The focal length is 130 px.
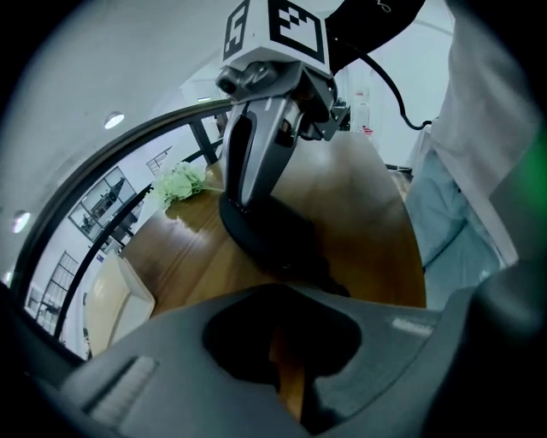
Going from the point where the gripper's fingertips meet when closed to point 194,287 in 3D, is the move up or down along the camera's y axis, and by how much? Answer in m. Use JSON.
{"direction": "down", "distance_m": 0.031}

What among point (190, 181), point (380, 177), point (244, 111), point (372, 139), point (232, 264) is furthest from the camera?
point (372, 139)

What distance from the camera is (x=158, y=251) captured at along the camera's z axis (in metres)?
0.194

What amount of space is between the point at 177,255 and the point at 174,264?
17 mm

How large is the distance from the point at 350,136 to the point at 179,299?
681mm

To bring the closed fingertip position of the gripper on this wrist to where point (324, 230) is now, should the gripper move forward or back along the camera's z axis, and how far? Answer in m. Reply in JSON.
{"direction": "forward", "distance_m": 0.046}

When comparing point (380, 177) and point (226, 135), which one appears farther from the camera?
point (380, 177)

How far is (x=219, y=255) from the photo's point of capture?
0.163 m

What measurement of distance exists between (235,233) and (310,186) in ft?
0.526

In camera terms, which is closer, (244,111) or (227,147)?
(244,111)

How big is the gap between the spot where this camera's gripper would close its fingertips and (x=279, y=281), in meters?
0.018

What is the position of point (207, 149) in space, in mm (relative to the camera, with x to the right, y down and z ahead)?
(-369, -387, 601)

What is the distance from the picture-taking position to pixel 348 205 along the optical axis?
0.175m

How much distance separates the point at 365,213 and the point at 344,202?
35 mm

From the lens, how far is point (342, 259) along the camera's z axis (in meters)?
0.126

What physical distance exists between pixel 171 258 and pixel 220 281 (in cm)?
11.5

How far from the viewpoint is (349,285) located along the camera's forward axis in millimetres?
106

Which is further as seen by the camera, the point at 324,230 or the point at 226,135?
the point at 324,230

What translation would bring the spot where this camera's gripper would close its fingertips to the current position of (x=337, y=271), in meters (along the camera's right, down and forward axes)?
(0.055, -0.001, 0.009)

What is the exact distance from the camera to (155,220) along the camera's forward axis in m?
0.278

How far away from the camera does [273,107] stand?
7.5cm

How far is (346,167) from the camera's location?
25.3 cm

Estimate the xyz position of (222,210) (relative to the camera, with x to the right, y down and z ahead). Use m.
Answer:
(-0.063, -0.011, 0.148)

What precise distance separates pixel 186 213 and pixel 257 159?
0.253 m

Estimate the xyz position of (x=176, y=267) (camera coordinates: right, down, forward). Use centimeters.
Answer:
(-14.9, 7.1, 16.1)

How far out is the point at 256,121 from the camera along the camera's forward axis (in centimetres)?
8.8

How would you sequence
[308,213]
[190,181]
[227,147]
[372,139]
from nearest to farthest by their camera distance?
[227,147] → [308,213] → [190,181] → [372,139]
